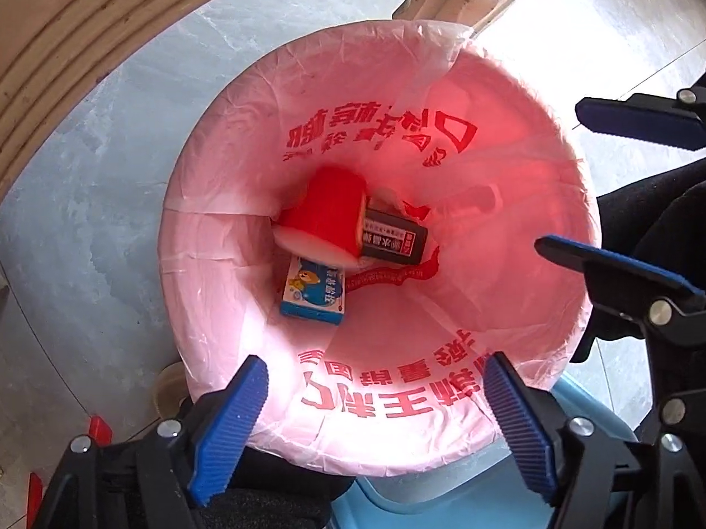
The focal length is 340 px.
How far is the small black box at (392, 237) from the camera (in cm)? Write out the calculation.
Physical size ≈ 5.2 cm
Endpoints: (387, 260), (397, 216)
Size in pixels = √((397 − 387)² + (260 − 216)²) = 45 px
Distance from the camera = focal length × physical size ÷ size in pixels = 340 × 5.2 ÷ 45 = 39.3 cm
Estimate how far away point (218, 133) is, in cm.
13.9
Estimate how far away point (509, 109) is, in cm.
19.2
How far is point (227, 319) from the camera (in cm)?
18.7
